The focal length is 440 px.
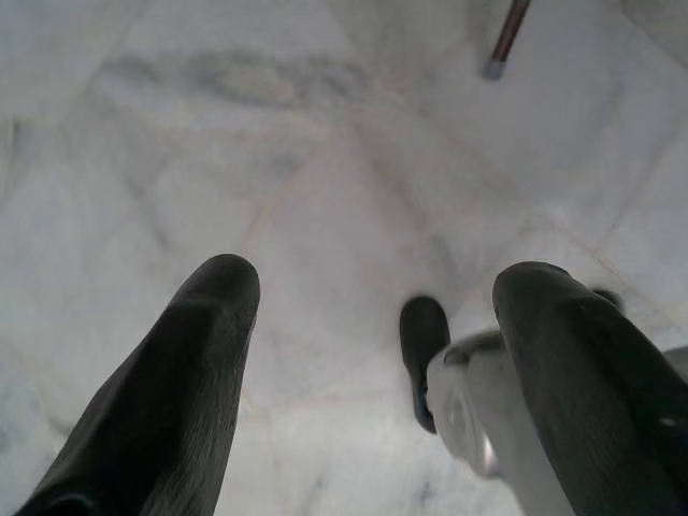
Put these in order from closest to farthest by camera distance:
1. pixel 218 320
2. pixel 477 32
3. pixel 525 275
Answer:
pixel 218 320 < pixel 525 275 < pixel 477 32

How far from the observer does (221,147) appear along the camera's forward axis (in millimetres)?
636

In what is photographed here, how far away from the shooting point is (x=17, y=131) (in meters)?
0.640

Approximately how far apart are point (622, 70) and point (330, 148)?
1.438ft

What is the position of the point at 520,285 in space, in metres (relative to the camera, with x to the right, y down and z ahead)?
(0.037, 0.006, 0.095)

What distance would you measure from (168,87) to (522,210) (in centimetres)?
54.9

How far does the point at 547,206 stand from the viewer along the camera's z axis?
632mm

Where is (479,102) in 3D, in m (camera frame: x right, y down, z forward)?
(0.188, -0.224, 0.630)

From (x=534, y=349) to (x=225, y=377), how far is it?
0.188 feet

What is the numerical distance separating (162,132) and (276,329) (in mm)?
334

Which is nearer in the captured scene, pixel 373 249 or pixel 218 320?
pixel 218 320

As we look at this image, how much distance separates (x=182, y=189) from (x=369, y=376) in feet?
1.272

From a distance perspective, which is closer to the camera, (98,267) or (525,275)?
(525,275)

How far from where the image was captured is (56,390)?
64.4 cm

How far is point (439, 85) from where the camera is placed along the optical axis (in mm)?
631

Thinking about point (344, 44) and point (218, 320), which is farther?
point (344, 44)

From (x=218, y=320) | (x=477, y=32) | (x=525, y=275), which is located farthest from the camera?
(x=477, y=32)

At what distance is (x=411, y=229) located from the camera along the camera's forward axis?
0.635 meters

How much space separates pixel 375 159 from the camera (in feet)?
2.082

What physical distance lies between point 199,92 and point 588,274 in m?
0.628

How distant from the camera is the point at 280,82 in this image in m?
0.635

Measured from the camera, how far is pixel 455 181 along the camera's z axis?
2.077ft

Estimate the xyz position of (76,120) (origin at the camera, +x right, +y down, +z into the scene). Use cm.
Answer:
(-40.4, -20.3, 64.0)
